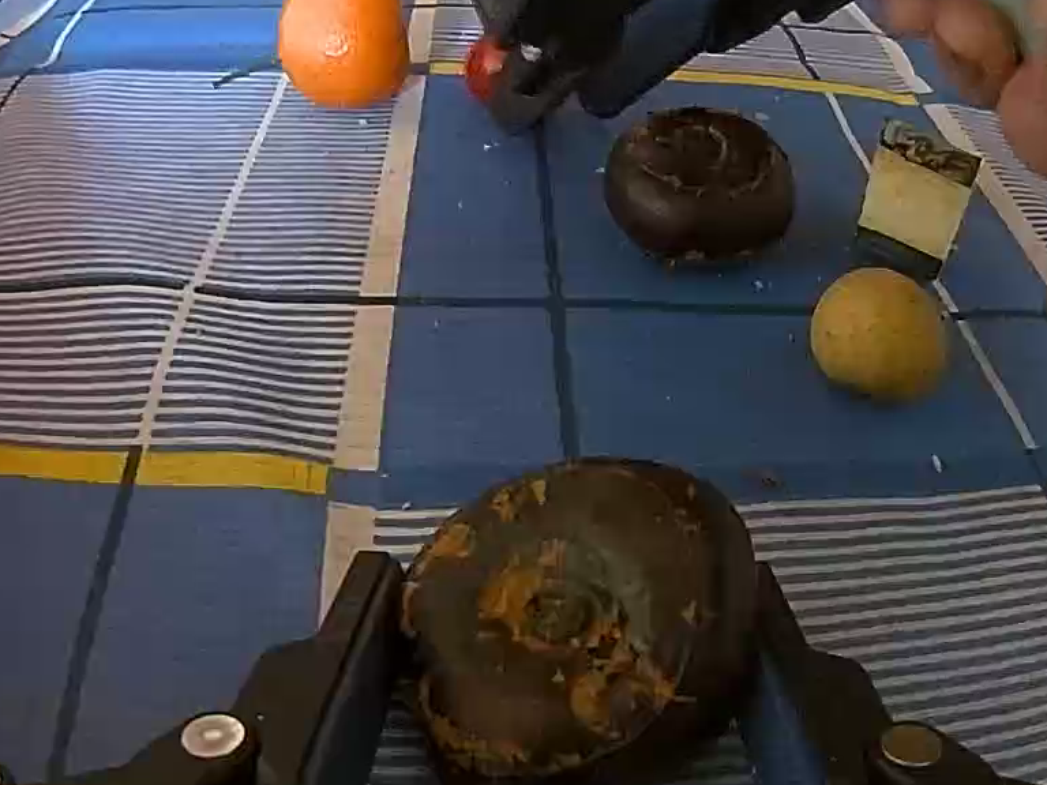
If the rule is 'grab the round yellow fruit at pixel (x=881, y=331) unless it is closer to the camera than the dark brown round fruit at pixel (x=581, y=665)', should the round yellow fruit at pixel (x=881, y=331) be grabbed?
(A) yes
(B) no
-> A
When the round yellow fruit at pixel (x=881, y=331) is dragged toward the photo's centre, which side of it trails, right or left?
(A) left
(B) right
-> B
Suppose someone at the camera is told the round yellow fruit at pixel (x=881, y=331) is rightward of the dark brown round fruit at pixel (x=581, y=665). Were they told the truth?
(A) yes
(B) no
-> A
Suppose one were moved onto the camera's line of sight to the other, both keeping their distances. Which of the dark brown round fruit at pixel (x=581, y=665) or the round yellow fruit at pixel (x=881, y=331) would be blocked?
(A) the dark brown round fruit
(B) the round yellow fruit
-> B
